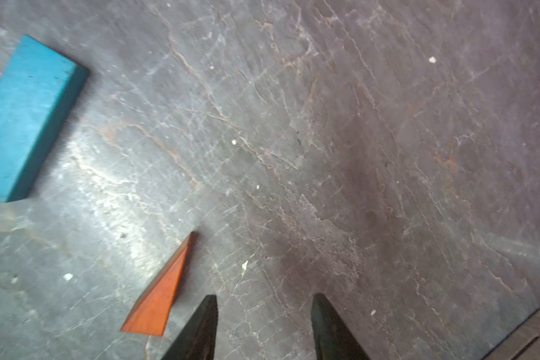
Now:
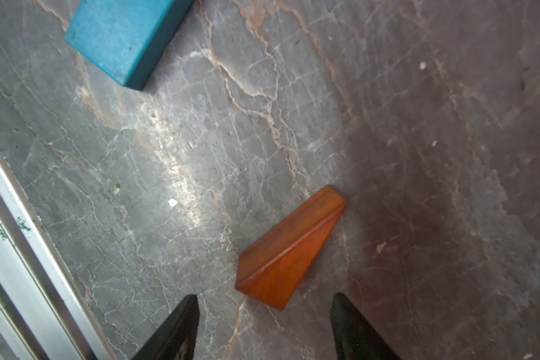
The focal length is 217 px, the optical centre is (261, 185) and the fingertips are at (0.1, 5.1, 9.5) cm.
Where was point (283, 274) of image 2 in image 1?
[155, 308]
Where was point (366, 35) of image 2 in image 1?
[191, 131]
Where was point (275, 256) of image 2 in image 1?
[147, 296]
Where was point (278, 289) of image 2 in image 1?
[154, 321]
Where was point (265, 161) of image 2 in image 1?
[140, 226]
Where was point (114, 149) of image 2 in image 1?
[8, 247]
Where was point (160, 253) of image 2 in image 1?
[64, 322]
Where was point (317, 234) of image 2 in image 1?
[173, 269]
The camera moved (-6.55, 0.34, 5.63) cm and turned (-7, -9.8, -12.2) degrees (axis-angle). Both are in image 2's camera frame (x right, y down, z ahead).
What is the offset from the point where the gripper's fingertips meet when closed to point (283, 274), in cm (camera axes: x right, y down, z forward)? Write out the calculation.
In image 1: (155, 308)
Lens distortion: small
Corrected for the turn = (155, 308) rotated by (7, 9.8, 12.2) degrees = (184, 250)
Parallax in x = 184 - 283 = -99 px
Pixels from centre = 184 - 261 = -77 px
Depth = (focal length * move right - pixels from centre * move ahead) / parallax = (217 * (-6.55) - (-77) * 5.63) / (-99) = (-1421.35 - (-433.51)) / (-99) = -987.84 / (-99) = 10.0 cm
Right of the camera: about 1.0 cm
Down from the camera: about 3.8 cm
Offset = (right, down, depth) - fingertips = (1.0, 3.8, 10.0) - (0.1, 5.1, 9.5) = (0.9, -1.3, 0.5) cm
Between the fingers? maybe
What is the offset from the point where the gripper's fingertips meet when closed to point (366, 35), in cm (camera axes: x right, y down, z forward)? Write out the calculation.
In image 1: (191, 131)
Lens distortion: small
Corrected for the turn = (191, 131) rotated by (7, 9.8, 12.2) degrees = (244, 94)
Parallax in x = 244 - 366 = -122 px
Pixels from centre = 244 - 261 = -17 px
Depth = (focal length * move right - pixels from centre * move ahead) / parallax = (217 * (-6.55) - (-17) * 5.63) / (-122) = (-1421.35 - (-95.71)) / (-122) = -1325.64 / (-122) = 10.9 cm
Right of the camera: about 5.2 cm
Down from the camera: about -7.1 cm
Offset = (right, down, depth) - fingertips = (5.2, -7.1, 10.9) - (0.1, 5.1, 9.5) = (5.1, -12.2, 1.4) cm
Between the fingers? no
